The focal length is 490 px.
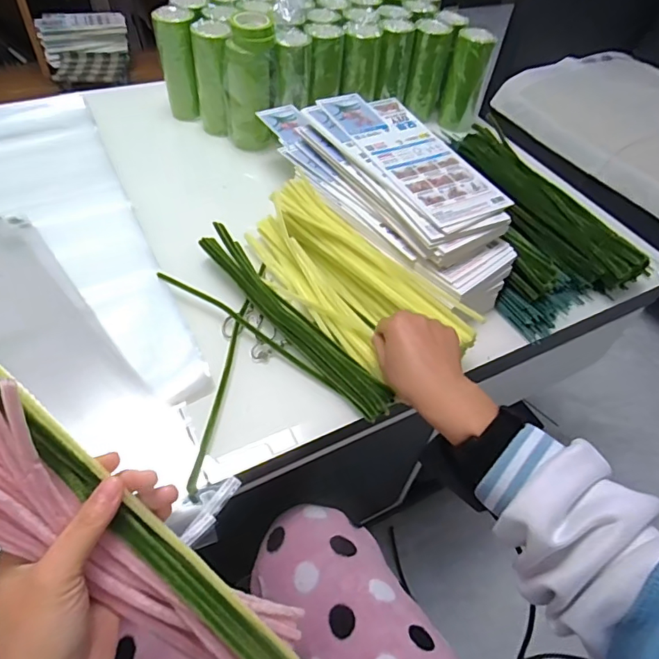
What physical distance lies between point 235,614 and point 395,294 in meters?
0.337

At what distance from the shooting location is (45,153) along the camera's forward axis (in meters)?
0.717

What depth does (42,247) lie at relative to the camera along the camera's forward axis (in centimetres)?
58.5

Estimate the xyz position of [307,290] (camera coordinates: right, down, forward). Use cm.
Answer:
(-2.5, -4.5, 57.0)

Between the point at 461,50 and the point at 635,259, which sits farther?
the point at 461,50

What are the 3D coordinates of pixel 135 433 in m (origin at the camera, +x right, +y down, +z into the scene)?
(-0.177, 0.095, 0.450)

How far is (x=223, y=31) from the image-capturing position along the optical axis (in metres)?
0.708

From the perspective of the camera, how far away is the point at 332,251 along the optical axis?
587 mm

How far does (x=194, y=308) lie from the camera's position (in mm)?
547

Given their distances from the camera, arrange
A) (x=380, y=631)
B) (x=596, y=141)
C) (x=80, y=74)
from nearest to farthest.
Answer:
(x=380, y=631) → (x=596, y=141) → (x=80, y=74)

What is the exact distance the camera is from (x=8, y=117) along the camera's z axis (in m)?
0.758

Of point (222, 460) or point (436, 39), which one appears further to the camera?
point (436, 39)

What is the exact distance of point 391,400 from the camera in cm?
49.2

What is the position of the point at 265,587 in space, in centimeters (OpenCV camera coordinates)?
(-6.4, 25.9, 49.3)

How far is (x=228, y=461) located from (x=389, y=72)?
70.3cm

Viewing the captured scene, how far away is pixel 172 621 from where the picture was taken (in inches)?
11.60

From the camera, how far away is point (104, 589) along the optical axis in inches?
10.71

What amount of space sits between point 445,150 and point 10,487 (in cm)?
57.9

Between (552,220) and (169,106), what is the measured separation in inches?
25.64

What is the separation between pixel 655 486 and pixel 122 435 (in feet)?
3.916

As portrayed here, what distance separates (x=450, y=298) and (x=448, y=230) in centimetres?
7.6

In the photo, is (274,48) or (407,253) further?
(274,48)

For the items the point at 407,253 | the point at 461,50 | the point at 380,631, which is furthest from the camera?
the point at 461,50
